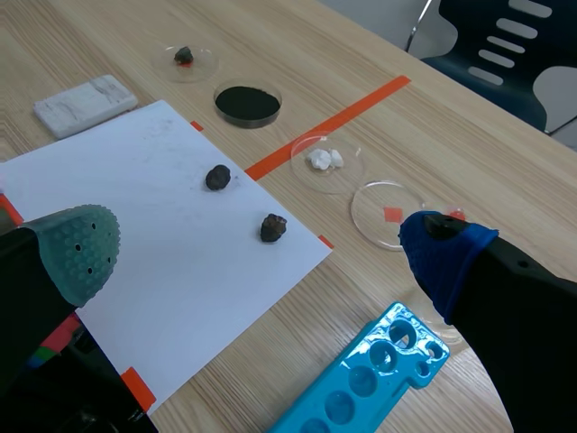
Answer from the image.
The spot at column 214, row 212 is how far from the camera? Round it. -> 0.37 meters
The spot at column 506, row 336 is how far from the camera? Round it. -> 0.08 meters
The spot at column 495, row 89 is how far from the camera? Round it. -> 1.09 meters
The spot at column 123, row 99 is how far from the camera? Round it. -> 0.42 meters
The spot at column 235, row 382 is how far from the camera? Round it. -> 0.28 meters
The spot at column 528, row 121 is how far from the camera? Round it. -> 1.04 meters
